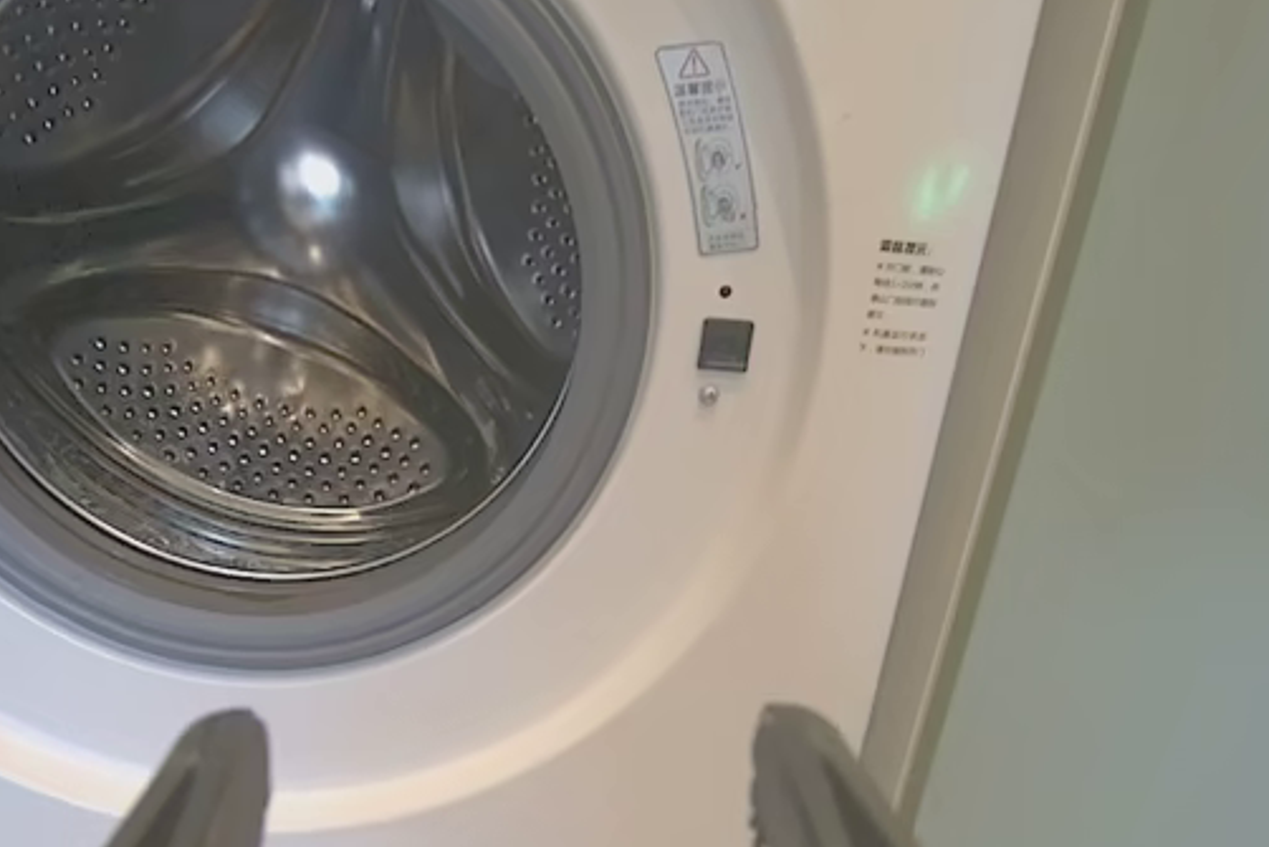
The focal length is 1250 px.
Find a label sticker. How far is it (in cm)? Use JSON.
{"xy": [693, 61], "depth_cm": 47.3}
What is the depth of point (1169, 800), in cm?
64.0
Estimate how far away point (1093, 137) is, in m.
0.49
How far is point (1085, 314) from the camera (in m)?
0.52
